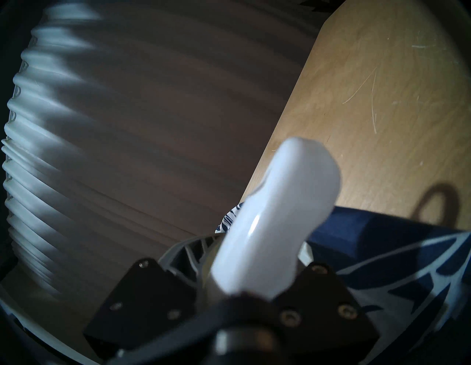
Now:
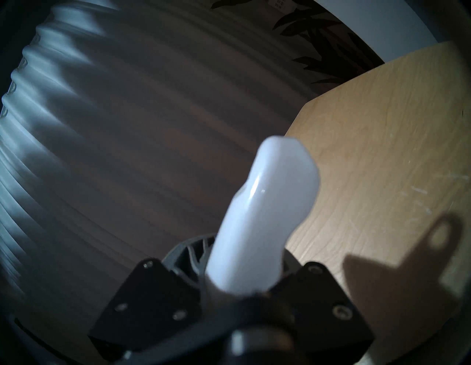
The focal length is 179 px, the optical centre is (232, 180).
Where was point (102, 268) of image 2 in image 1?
[132, 248]
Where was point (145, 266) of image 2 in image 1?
on the gripper
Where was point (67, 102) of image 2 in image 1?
[74, 90]
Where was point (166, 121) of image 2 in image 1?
[176, 89]
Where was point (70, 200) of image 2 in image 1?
[92, 185]
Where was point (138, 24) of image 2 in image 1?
[134, 0]
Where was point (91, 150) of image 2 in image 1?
[106, 131]
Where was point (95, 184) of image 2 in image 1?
[114, 165]
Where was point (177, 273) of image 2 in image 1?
on the gripper
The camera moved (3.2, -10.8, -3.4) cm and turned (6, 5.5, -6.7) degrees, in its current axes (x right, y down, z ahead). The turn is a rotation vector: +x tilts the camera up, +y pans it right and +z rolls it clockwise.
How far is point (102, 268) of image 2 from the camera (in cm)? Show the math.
Same point in image 1: (132, 248)
Lens distortion: too large to triangulate
Estimated depth ≈ 113.1 cm
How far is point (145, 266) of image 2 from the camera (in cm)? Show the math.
Same point in image 1: it moves with the camera, so can't triangulate
Estimated depth ≈ 7.7 cm
